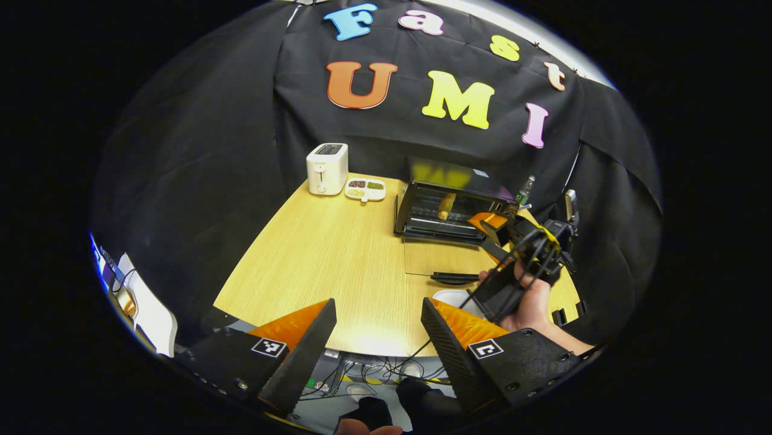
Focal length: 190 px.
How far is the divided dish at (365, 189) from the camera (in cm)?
73.2
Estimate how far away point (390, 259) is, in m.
0.481
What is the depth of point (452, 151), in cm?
86.0
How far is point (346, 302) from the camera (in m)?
0.365
